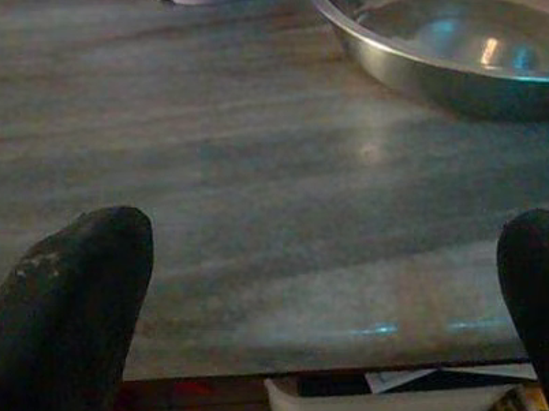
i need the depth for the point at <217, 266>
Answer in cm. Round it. About 14 cm.
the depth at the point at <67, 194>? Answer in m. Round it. 0.17 m.
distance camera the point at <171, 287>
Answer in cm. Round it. The point at <171, 287> sits about 14 cm away.
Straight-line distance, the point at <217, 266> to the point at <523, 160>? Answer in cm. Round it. They're about 10 cm apart.
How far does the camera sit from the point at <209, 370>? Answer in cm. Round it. I'd say 13 cm.
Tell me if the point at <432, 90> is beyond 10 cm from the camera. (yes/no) yes
